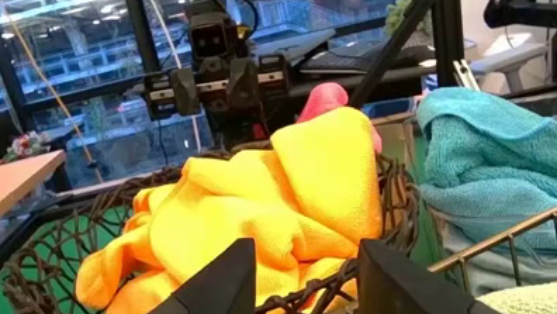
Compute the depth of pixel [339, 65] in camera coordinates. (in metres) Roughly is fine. Roughly 1.1 m from the viewpoint.
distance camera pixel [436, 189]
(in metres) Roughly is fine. Roughly 0.3 m.
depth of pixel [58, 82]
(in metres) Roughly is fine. About 3.3 m from the camera.
